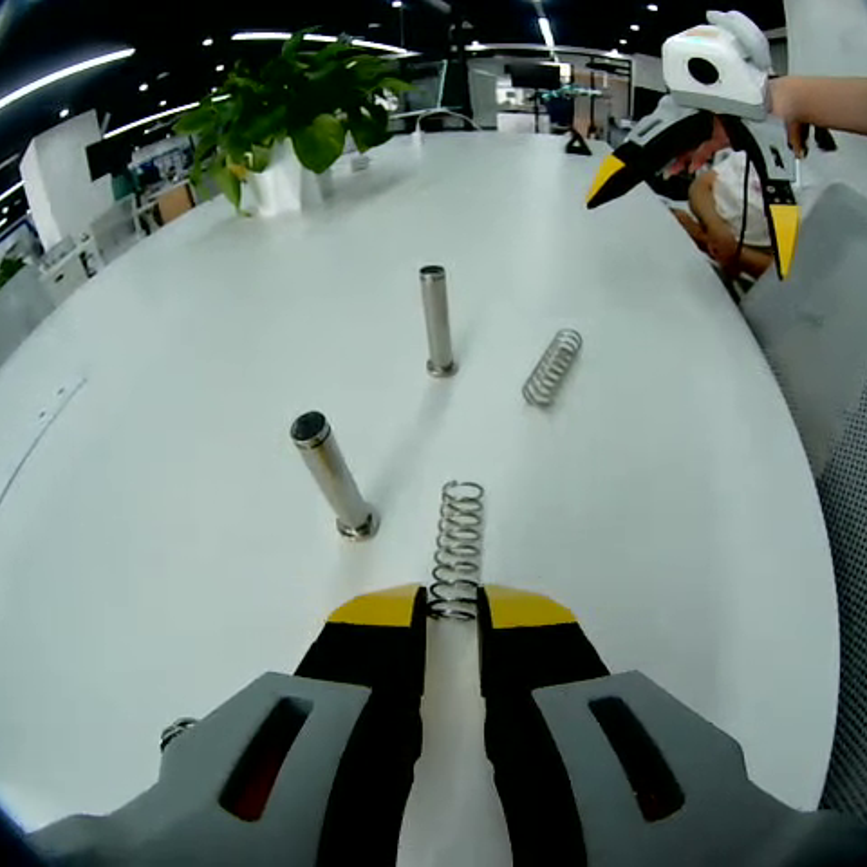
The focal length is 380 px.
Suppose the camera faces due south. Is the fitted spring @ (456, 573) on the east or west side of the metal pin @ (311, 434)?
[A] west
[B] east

A

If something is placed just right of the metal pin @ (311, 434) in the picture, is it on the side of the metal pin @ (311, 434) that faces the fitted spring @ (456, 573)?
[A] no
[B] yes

B

